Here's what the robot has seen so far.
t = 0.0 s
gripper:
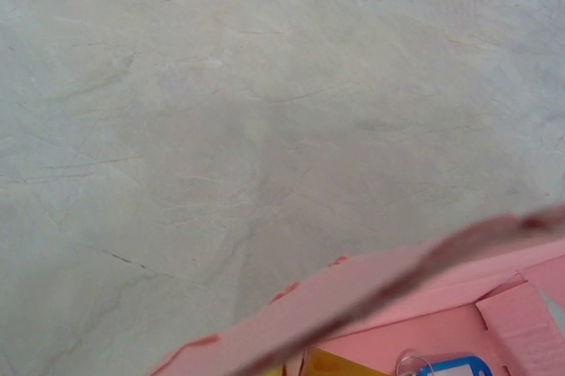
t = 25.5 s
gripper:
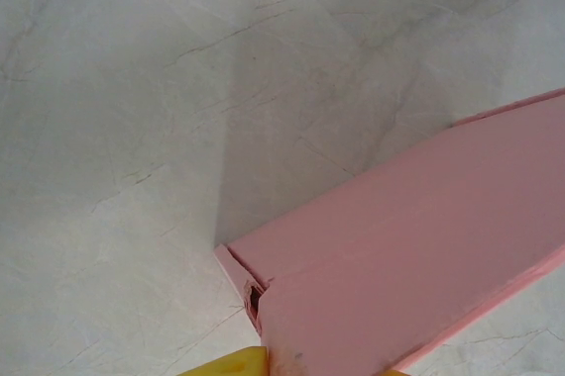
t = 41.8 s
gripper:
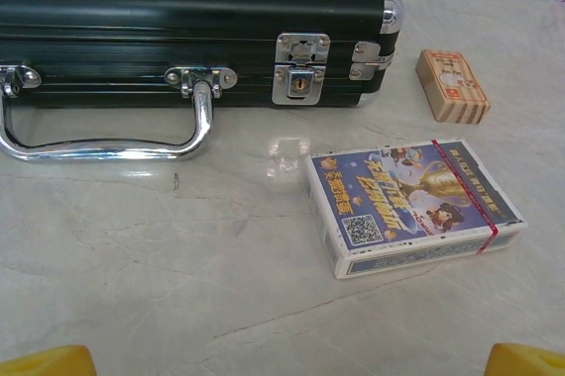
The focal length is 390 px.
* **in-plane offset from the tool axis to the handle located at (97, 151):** 9.0 cm left / 2.1 cm up
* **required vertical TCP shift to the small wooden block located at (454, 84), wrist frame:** 4.3 cm up
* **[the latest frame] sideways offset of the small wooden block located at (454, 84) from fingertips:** 10.5 cm right
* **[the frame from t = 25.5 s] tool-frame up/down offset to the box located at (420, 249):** 2.3 cm up
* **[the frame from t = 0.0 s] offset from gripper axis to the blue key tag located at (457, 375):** 9.2 cm right / 9.4 cm down
